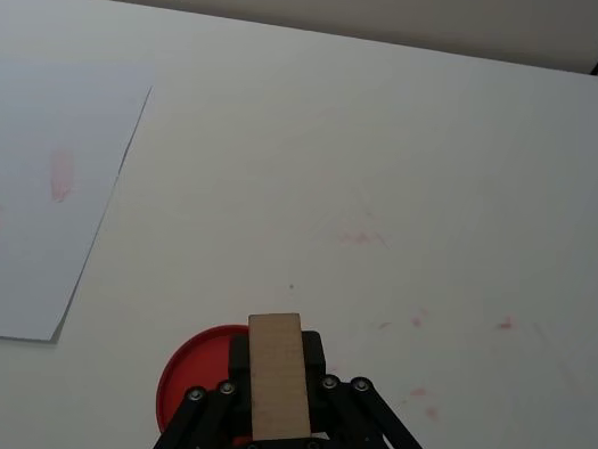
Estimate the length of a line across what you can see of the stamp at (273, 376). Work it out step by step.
Actual size ≈ 1.7 cm
Edge pixels: (251, 377), (306, 375)
Size in pixels = √((306 − 251)² + (377 − 375)²) = 55 px
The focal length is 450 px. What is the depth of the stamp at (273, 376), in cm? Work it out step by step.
Distance from the camera = focal length × actual size / size in pixels = 450 × 1.7 / 55 = 13.9 cm
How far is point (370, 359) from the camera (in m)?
0.216
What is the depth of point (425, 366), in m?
0.215
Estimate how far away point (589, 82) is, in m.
0.311
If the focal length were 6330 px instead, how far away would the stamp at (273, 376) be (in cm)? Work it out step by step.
Distance from the camera = focal length × actual size / size in pixels = 6330 × 1.7 / 55 = 195.7 cm
